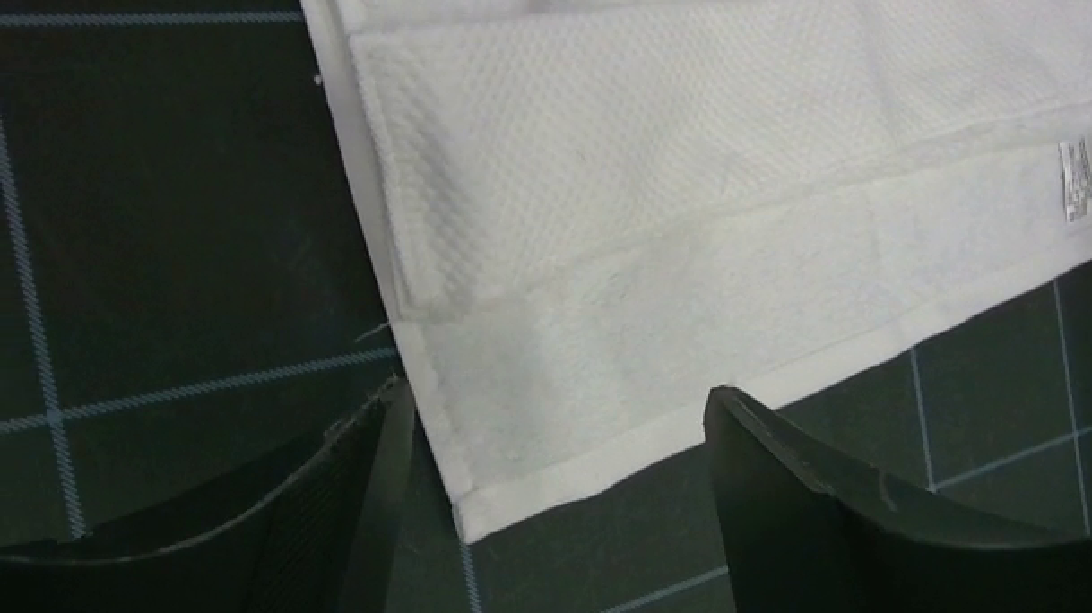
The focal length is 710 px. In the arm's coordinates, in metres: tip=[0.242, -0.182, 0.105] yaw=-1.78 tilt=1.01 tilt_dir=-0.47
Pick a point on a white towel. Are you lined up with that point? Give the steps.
White towel: pixel (684, 167)
Where the gripper would land if it went straight down: (456, 396)
Offset right in the picture ≈ 0.074 m
Offset up in the picture ≈ 0.079 m
Picture right, in the arm's axes = (cos(yaw), sin(yaw)) = (cos(-1.78), sin(-1.78)) = (-0.208, -0.978)
Picture up, in the arm's axes = (-sin(yaw), cos(yaw)) = (0.978, -0.208)
Move = offset right × picture right + offset up × picture up = 0.074 × (-0.208, -0.978) + 0.079 × (0.978, -0.208) = (0.062, -0.089) m
Goal = tip + move = (0.242, -0.182) + (0.062, -0.089) = (0.304, -0.271) m
Length of the move = √(0.062² + (-0.089)²) = 0.108 m
Lined up (within 0.02 m)? 0.108 ≥ 0.02, so no
